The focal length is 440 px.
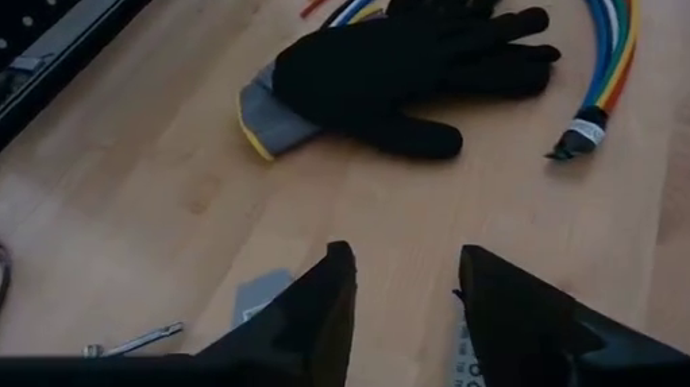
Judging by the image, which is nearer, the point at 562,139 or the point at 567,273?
the point at 567,273

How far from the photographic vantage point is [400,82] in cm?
27.6

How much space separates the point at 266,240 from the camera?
27.6 centimetres

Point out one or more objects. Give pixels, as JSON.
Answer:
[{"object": "silver-grey flat bar", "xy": [471, 378]}]

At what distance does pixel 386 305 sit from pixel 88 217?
0.24 metres

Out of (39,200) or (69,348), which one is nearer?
(69,348)

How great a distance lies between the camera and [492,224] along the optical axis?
23.9 cm

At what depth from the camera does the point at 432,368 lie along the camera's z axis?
0.682 ft

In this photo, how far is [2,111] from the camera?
0.43 meters

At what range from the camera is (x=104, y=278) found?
297 mm

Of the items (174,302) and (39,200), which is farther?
(39,200)

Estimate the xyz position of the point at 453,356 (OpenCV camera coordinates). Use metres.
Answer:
(0.052, 0.079, 0.208)

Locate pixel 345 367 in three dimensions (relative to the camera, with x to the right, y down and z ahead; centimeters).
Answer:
(0.0, 3.6, 9.0)

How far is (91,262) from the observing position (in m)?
0.31

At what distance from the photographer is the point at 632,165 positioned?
23.3 cm

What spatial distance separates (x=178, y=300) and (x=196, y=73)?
0.22 meters

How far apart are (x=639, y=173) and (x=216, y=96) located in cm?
31.1

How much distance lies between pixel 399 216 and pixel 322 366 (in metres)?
0.19
